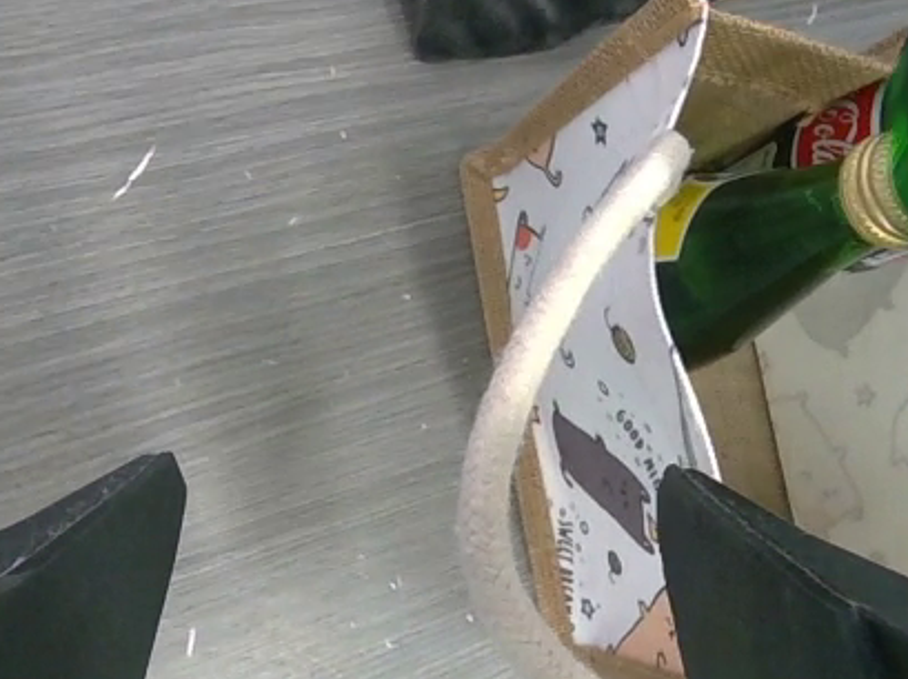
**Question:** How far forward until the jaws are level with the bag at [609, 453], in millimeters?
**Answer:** 84

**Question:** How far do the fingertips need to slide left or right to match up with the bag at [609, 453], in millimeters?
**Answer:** right: 62

